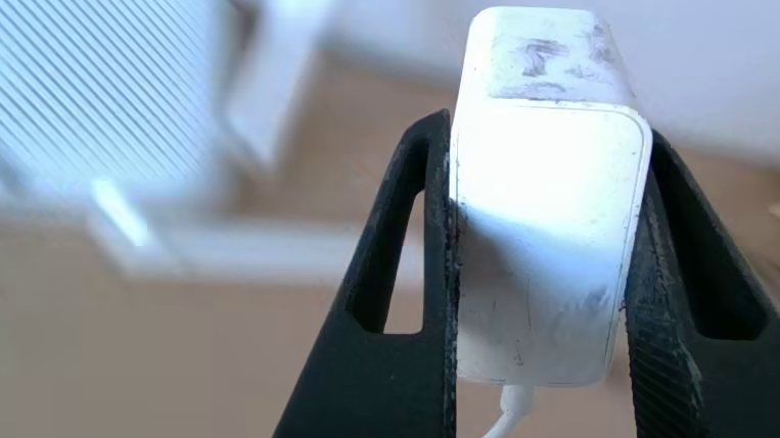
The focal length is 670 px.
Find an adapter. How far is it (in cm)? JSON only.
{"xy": [544, 197], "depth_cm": 10.1}
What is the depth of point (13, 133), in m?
0.279
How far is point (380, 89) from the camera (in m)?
0.443
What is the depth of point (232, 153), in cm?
35.0
